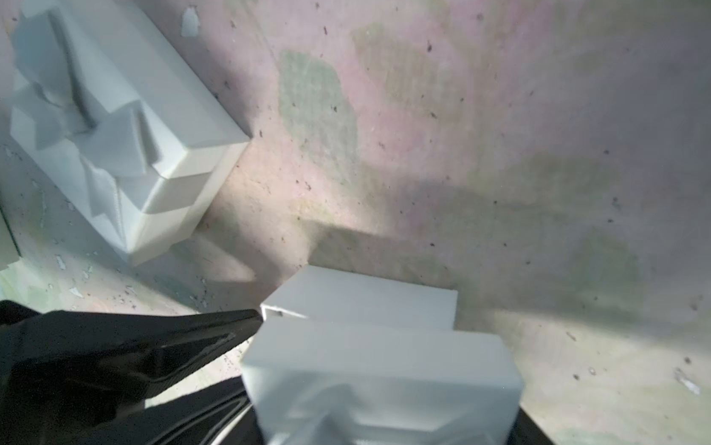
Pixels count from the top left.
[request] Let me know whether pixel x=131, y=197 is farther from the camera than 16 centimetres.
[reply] no
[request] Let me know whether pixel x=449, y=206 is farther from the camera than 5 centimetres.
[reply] yes
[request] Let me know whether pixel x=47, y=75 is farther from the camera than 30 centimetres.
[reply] no
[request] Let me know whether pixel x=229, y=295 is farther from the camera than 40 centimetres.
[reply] no
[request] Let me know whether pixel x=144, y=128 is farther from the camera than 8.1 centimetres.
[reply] yes
